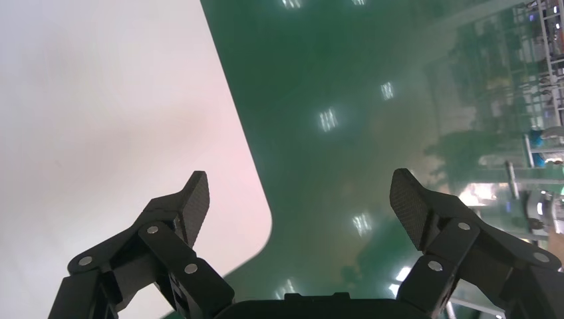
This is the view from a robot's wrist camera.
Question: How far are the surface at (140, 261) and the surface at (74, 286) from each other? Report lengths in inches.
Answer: 0.8 inches.

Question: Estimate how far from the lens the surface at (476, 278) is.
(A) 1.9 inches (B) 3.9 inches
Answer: (B)

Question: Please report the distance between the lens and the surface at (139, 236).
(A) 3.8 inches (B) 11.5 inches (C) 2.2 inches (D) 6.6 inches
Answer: (A)

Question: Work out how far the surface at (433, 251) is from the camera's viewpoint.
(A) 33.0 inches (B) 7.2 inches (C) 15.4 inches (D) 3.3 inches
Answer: (D)

